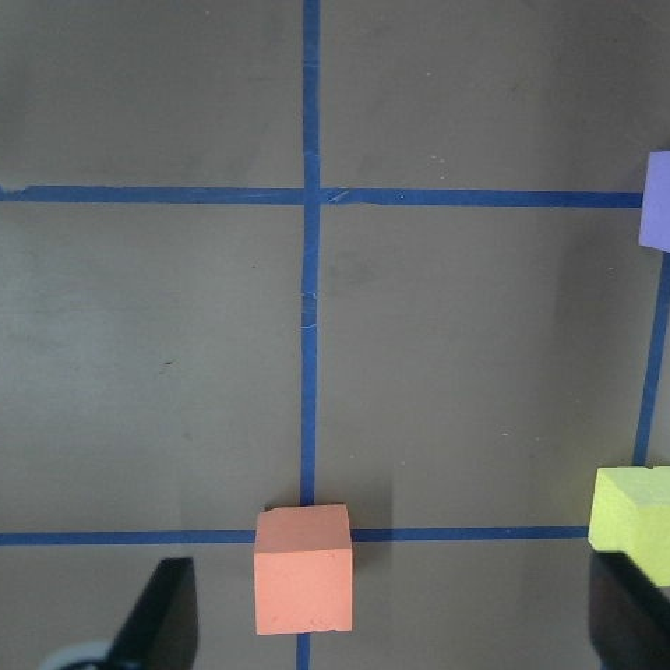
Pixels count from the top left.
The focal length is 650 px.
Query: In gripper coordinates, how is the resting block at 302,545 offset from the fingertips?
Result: left 3.8 cm / down 9.9 cm / forward 23.9 cm
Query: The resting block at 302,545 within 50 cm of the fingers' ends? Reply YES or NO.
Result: YES
